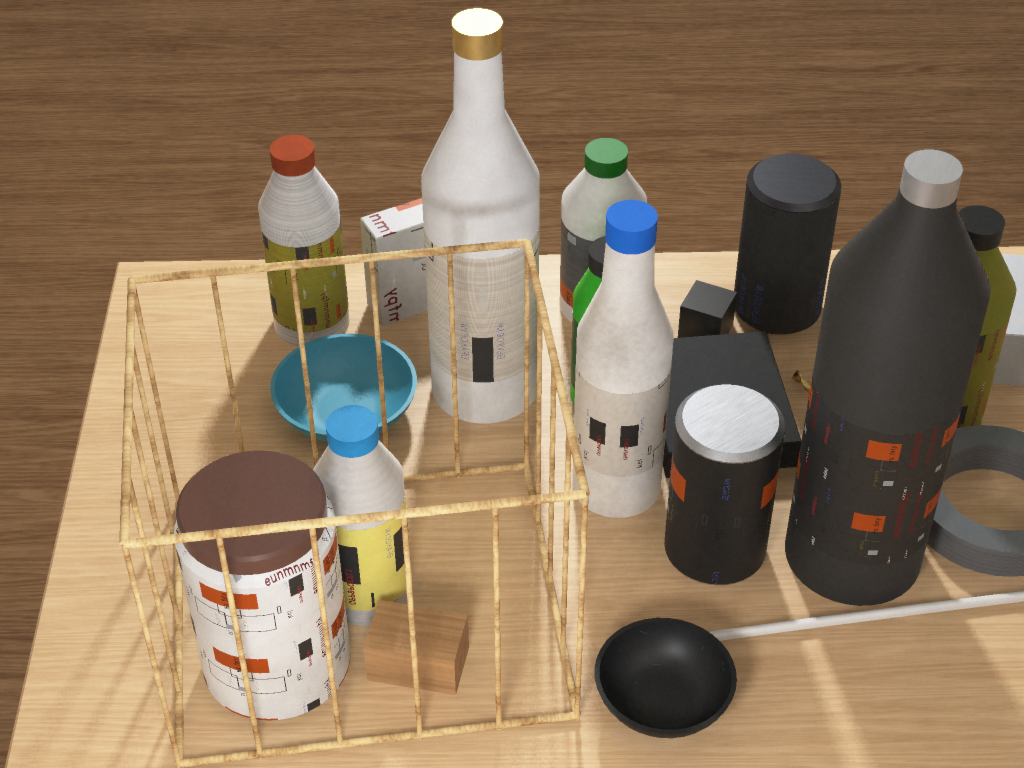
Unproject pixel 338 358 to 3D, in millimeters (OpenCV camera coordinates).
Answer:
(-124, -18, 1217)

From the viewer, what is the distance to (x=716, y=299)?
1.235 metres

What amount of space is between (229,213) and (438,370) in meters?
1.478

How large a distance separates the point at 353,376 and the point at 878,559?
39.7cm

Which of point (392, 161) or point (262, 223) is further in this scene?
point (392, 161)

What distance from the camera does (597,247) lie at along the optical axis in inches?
44.07

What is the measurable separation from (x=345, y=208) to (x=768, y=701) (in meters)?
1.686

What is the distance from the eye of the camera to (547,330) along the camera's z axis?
96.0cm

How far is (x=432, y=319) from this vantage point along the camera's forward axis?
3.771 feet

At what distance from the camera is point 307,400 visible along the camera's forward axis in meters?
1.082

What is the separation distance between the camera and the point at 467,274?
109.5cm

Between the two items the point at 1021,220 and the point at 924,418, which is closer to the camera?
the point at 924,418

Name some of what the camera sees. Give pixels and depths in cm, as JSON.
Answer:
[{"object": "bottle", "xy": [624, 370], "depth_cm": 103.2}]

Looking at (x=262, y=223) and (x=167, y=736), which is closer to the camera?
(x=167, y=736)

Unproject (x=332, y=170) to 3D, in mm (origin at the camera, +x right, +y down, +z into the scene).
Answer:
(-281, -334, 2660)

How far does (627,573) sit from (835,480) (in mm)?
159

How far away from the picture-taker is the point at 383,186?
2.630 metres

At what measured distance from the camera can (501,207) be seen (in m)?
1.061
